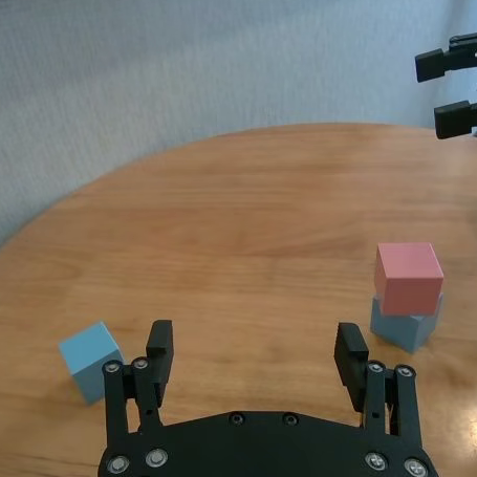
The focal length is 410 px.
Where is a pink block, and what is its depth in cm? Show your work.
Position in the image: (409, 275)
Endpoints: (408, 243), (408, 315)
Apparent span = 315 - 243 = 72 px
Physical span ≈ 4.1 cm
Distance = focal length * physical span / apparent span = 410 * 4.1 / 72 = 23.3 cm
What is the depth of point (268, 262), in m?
0.342
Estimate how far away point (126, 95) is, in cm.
52.4
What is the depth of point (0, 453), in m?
0.230
